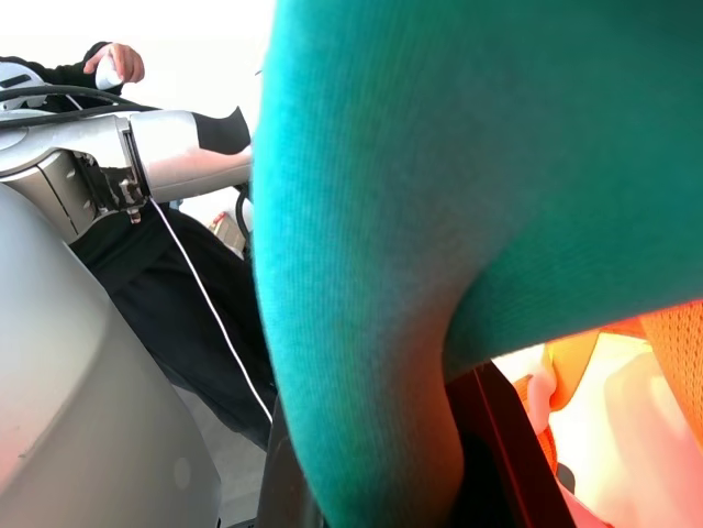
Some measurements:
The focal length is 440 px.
The camera depth at the spot at (443, 117) is 2 inches.
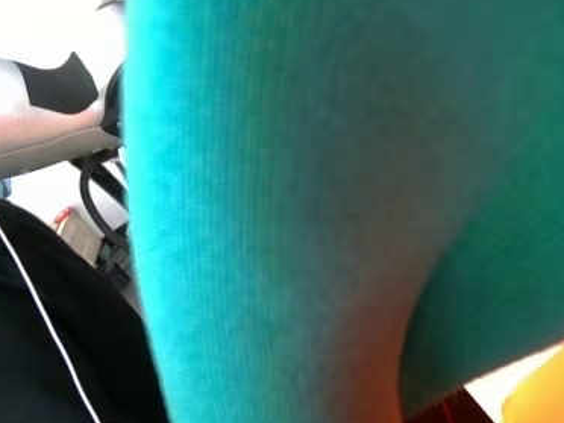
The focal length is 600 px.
The camera depth at the spot at (18, 61) is 13 inches.
